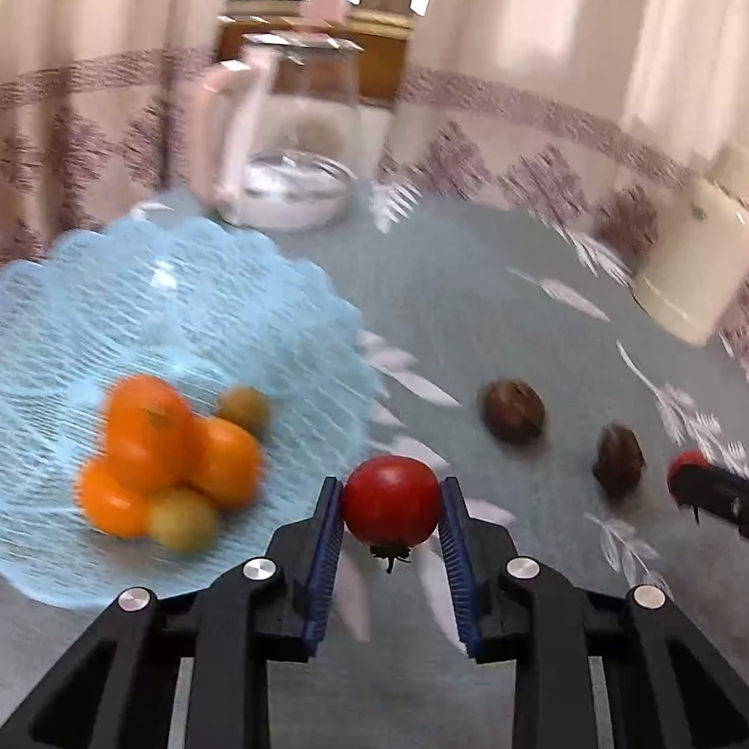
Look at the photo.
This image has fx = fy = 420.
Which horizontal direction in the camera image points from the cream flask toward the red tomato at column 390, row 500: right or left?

left

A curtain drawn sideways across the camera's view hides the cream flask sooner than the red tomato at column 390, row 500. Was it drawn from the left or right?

right

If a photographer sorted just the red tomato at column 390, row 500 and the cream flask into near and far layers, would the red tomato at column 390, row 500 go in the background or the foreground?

the foreground

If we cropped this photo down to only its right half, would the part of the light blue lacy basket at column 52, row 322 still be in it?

no

